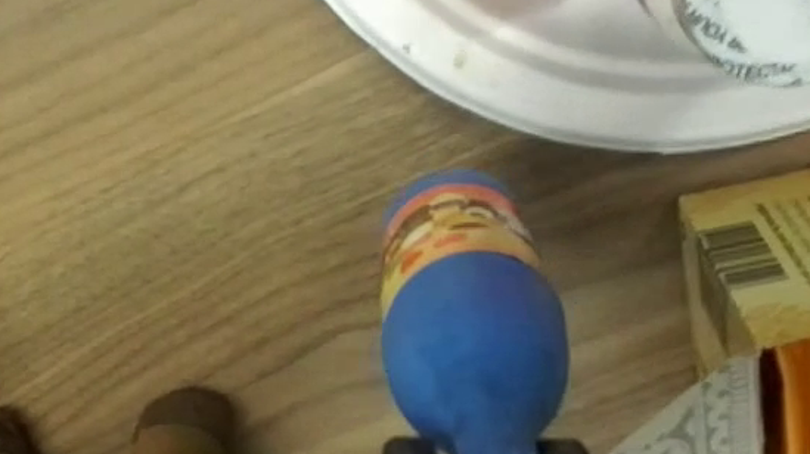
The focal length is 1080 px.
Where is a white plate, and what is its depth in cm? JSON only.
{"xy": [540, 50], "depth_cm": 26.3}
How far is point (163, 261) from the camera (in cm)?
32.0
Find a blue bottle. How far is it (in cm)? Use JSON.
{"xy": [474, 341], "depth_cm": 17.6}
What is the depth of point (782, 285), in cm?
24.0
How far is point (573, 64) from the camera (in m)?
0.26
